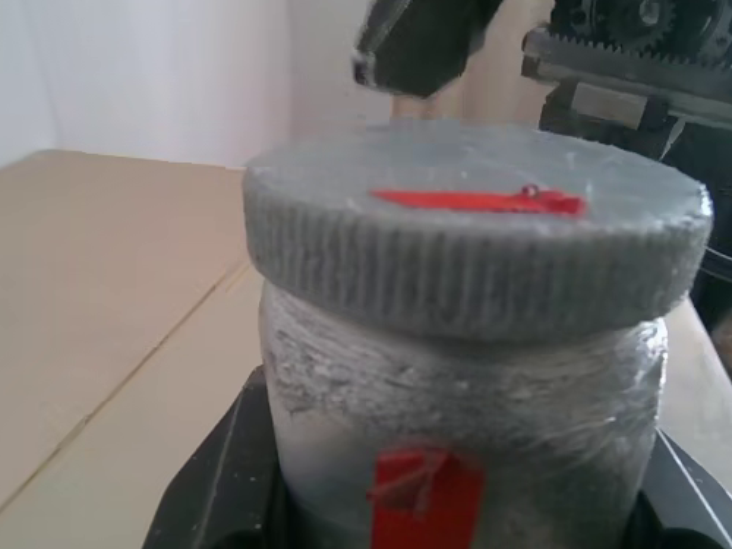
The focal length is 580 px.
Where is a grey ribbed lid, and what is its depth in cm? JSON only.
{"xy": [530, 278], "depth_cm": 5.1}
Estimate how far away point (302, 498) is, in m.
0.062
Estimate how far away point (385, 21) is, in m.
0.103
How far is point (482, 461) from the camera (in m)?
0.055
